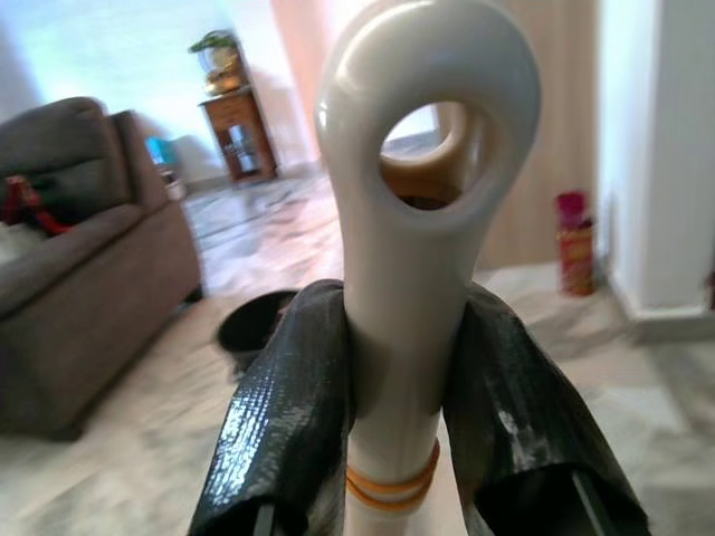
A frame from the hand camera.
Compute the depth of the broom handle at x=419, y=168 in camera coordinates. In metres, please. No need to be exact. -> 0.07 m
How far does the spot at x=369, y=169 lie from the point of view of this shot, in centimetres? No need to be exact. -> 6 cm
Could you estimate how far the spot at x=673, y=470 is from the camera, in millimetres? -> 846 mm
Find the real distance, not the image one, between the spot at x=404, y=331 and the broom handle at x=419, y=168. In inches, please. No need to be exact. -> 1 in
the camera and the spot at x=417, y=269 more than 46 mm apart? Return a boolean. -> true
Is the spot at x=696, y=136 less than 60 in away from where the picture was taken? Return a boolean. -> true
